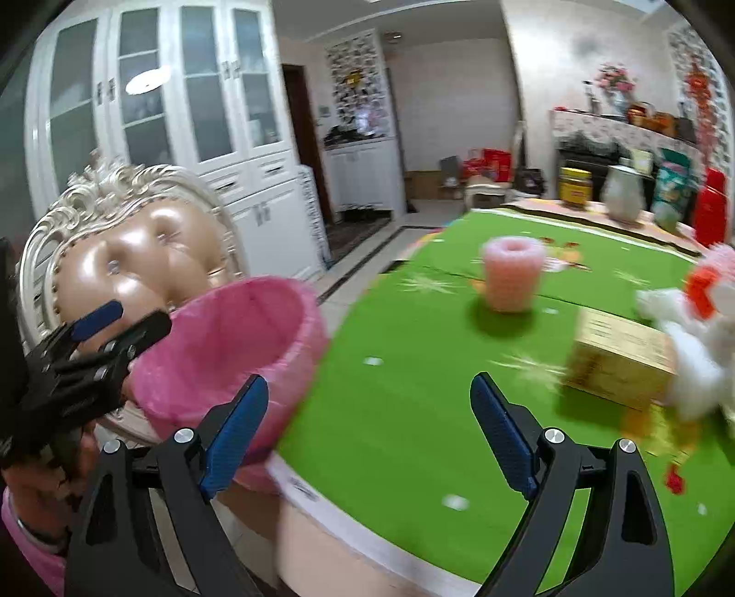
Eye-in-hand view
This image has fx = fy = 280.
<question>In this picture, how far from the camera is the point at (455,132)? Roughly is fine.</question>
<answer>Roughly 129 in</answer>
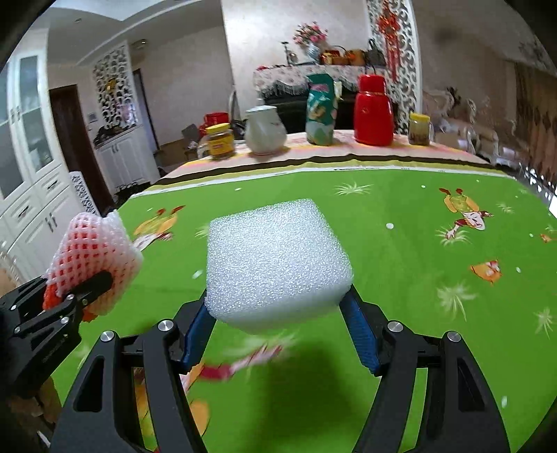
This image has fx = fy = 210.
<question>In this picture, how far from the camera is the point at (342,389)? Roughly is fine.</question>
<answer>Roughly 5 in</answer>
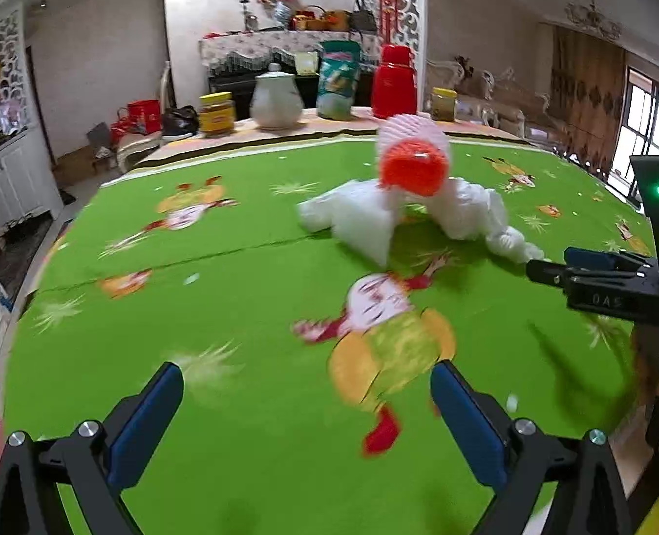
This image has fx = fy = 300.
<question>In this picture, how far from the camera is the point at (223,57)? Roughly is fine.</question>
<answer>Roughly 69 in</answer>
